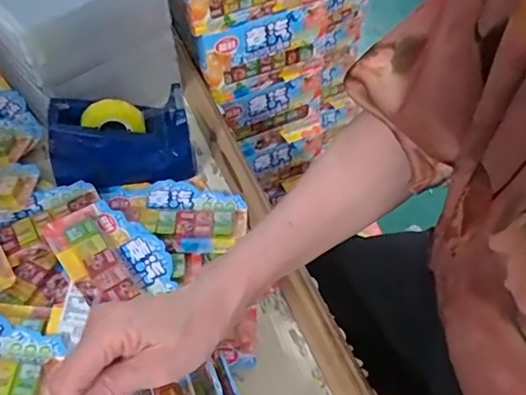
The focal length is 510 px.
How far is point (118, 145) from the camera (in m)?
0.455
